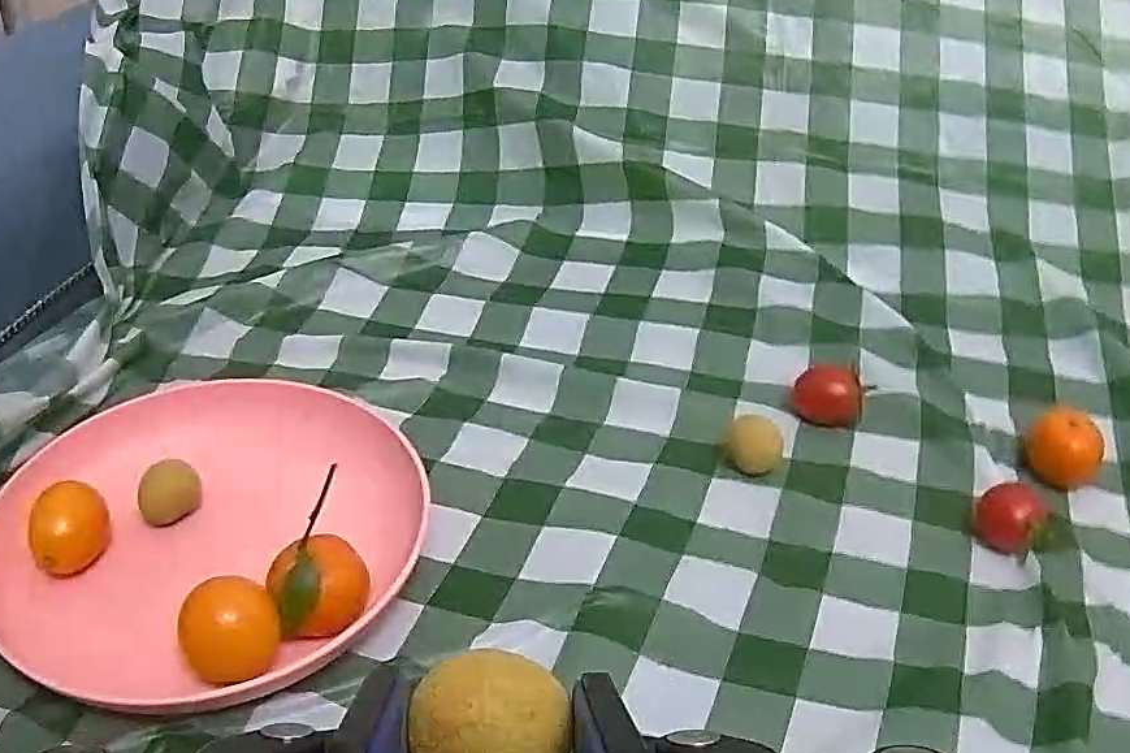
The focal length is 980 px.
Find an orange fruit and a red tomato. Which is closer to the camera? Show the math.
Orange fruit: pixel (225, 618), depth ≈ 32.9 cm
Red tomato: pixel (825, 396), depth ≈ 44.6 cm
Depths: 32.9 < 44.6
Closer to the camera: orange fruit
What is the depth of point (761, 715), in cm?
32.4
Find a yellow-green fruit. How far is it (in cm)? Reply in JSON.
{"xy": [485, 712], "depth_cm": 13.2}
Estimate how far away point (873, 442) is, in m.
0.440
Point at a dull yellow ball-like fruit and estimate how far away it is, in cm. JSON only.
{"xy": [752, 442], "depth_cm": 42.3}
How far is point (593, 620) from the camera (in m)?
0.360
